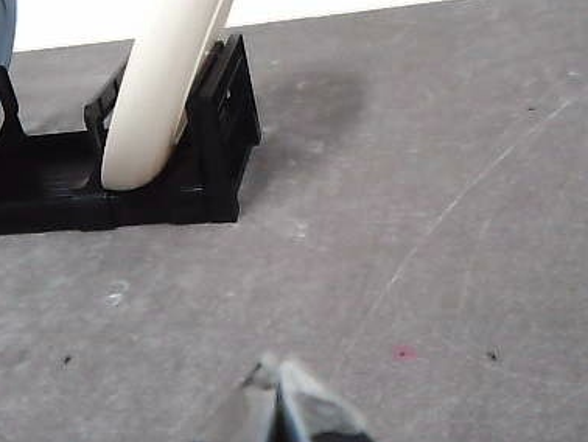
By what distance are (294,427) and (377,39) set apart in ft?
1.96

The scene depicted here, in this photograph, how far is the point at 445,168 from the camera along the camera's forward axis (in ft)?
1.43

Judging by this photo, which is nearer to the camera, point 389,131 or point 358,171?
point 358,171

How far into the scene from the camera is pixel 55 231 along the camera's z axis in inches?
17.39

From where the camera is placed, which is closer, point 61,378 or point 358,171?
point 61,378

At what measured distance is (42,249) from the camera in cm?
42.3

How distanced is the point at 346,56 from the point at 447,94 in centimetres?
13.4

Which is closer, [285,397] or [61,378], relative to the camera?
[285,397]

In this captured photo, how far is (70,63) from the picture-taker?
74.1 cm

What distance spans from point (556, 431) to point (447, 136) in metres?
0.25

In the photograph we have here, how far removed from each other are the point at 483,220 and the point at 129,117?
195 millimetres

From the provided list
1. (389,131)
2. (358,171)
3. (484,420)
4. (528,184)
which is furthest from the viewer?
(389,131)

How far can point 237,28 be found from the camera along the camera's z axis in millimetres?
762

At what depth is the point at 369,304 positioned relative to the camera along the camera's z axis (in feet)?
1.10

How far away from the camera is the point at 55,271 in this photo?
400 millimetres

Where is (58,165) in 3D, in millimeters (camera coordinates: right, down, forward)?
(-173, -41, 514)

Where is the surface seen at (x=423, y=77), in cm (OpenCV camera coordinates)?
(10.3, -11.5, 56.6)

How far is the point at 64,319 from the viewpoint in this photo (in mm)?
361

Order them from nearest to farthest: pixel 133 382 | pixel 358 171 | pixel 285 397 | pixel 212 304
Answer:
pixel 285 397
pixel 133 382
pixel 212 304
pixel 358 171

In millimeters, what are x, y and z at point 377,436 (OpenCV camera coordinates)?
(32, 83, 269)

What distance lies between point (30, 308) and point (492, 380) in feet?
0.79

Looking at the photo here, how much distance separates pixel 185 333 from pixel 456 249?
0.473 feet

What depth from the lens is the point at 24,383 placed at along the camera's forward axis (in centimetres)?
32.3
